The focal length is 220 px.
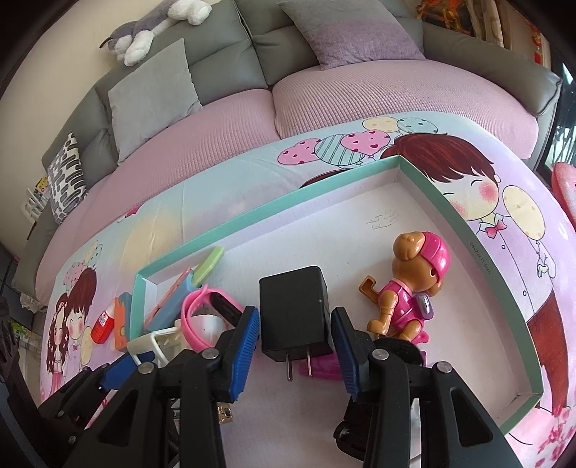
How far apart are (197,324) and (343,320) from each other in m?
0.102

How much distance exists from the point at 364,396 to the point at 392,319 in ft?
0.196

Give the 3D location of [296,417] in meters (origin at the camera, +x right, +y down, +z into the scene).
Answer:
(0.003, 0.106, 0.116)

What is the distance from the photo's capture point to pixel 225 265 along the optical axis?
196mm

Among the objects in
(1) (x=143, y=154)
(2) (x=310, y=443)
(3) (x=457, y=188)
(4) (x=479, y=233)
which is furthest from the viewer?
(1) (x=143, y=154)

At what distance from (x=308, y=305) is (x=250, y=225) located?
9.9cm

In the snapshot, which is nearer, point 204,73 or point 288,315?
point 288,315

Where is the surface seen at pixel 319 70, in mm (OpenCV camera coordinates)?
(85, -573, 508)

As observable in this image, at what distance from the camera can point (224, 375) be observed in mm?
69

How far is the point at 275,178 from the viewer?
242 mm

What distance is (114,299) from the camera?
8.24 inches

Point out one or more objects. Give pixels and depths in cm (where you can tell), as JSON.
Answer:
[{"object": "black charger plug", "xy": [293, 311], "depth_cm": 12.2}, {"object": "brown toy pup", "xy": [413, 288], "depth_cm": 11.5}, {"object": "watch band", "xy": [201, 313]}, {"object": "box", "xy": [446, 202], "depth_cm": 13.3}]

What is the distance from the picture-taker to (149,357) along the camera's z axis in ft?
0.410

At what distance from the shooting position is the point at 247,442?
4.42 inches

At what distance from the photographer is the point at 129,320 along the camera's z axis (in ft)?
0.603

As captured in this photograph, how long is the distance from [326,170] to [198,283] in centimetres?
16.8

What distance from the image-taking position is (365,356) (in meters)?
0.076

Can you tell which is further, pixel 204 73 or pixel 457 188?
pixel 204 73
